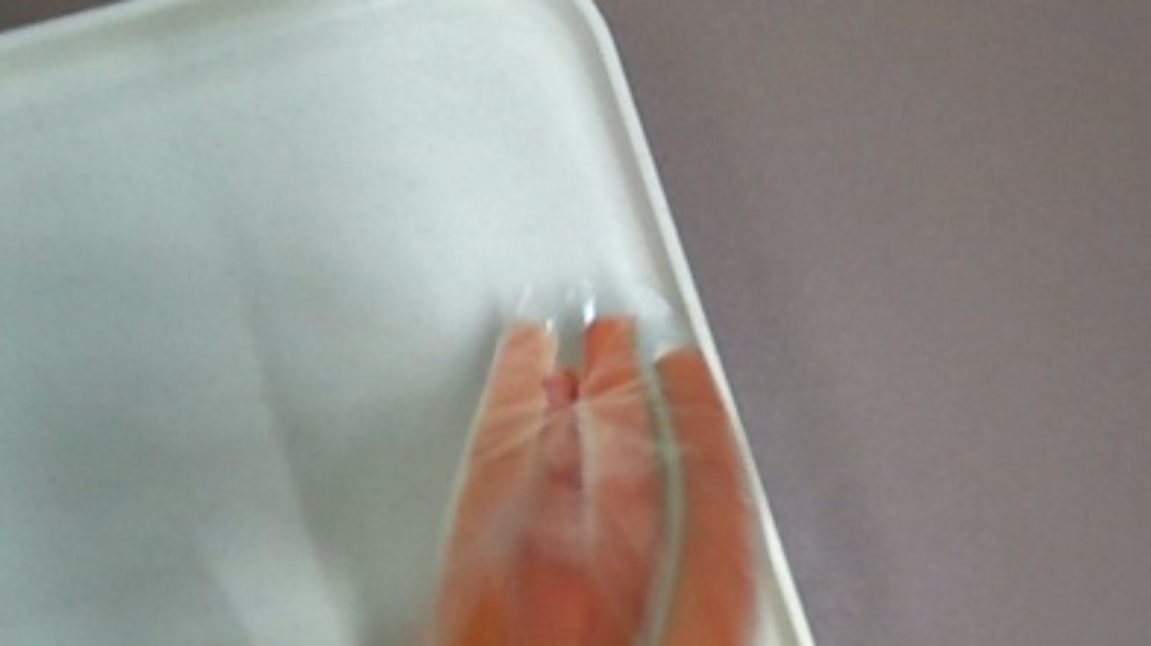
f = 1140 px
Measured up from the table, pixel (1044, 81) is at 0.0 inches.
